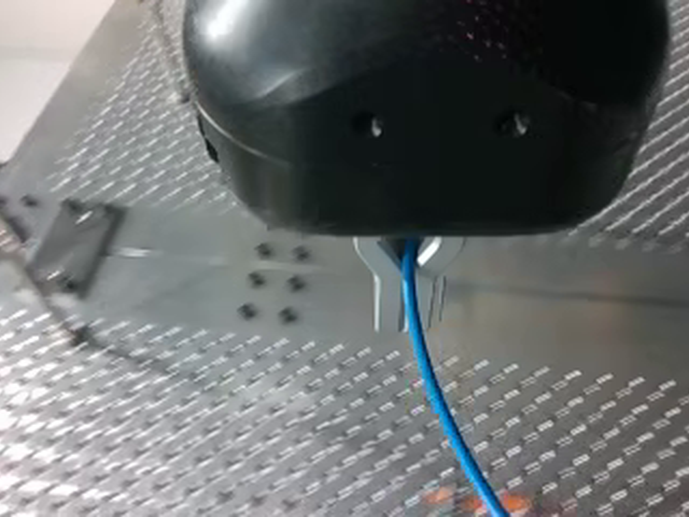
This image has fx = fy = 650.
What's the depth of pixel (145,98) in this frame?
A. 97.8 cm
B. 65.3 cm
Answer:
B
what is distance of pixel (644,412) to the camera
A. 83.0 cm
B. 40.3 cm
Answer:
B
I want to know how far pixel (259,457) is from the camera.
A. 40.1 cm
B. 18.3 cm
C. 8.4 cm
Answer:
A
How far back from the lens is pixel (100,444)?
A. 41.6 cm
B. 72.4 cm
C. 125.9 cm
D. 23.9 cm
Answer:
A
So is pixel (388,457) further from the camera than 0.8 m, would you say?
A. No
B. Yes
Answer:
A
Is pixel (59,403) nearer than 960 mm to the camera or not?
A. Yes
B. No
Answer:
A
